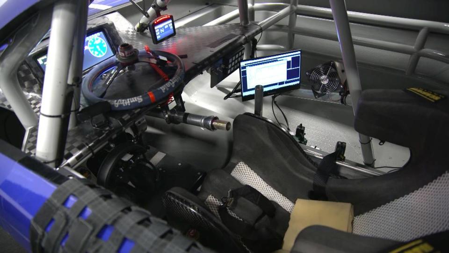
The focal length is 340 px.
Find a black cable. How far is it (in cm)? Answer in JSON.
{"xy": [281, 112], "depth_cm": 201.8}
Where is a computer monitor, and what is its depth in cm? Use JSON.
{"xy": [271, 74], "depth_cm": 173.6}
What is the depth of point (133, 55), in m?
1.082
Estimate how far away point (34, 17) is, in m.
0.831
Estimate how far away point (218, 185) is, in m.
1.175
